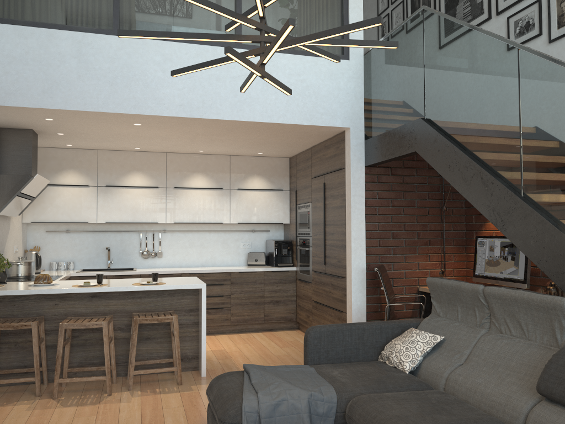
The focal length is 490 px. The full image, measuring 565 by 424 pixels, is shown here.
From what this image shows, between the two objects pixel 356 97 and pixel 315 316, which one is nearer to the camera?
pixel 356 97

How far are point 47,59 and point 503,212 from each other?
12.7 ft

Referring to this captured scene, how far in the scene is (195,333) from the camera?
472 cm

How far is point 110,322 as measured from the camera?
4.16 metres

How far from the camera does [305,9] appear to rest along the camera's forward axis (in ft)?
16.4

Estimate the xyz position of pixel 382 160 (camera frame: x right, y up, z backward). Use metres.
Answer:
(0.96, 0.50, -4.70)

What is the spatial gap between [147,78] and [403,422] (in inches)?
141

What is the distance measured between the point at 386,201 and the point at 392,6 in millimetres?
3399

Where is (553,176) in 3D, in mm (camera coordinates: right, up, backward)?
(1560, 205, -2815)

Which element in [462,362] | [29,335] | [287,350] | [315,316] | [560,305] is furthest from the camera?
[315,316]

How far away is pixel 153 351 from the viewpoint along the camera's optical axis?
460 cm

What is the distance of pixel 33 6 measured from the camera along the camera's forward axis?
4265 mm

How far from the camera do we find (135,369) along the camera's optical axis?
14.9 feet

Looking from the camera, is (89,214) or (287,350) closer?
(287,350)

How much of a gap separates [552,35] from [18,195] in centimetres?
516

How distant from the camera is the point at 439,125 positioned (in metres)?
3.88

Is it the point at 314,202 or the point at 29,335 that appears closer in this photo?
the point at 29,335

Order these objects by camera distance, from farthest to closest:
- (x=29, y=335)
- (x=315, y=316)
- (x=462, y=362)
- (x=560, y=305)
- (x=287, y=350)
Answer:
(x=315, y=316) → (x=287, y=350) → (x=29, y=335) → (x=462, y=362) → (x=560, y=305)

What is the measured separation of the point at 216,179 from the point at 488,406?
480 centimetres

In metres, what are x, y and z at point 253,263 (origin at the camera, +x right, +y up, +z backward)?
(-0.41, -0.73, -6.95)

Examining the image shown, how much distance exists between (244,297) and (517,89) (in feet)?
14.3

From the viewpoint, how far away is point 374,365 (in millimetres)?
3364

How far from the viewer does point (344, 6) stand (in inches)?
200
